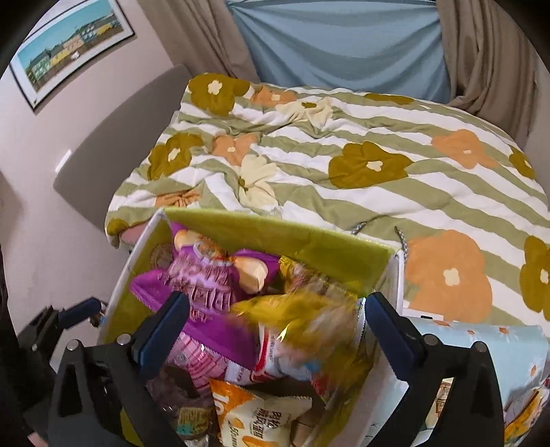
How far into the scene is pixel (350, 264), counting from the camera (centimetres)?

Roughly 16.6 centimetres.

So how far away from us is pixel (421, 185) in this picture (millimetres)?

Roughly 443 millimetres.

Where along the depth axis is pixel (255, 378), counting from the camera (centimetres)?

Roughly 15.9 centimetres.

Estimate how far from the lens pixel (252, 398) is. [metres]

Roughly 0.146 metres.

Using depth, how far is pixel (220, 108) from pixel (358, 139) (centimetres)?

Roughly 59.1 centimetres.

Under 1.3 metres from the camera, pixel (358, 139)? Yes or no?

Yes.

